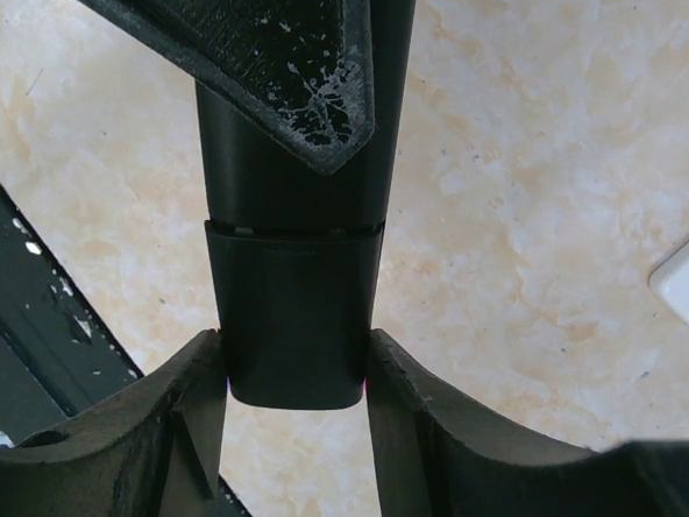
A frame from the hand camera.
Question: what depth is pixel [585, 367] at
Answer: Depth: 13.8 inches.

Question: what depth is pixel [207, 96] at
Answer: Depth: 3.5 inches.

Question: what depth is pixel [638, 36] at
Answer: Depth: 11.4 inches.

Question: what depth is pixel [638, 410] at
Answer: Depth: 14.3 inches.

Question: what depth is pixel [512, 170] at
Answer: Depth: 12.2 inches.

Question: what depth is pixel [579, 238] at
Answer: Depth: 12.7 inches.

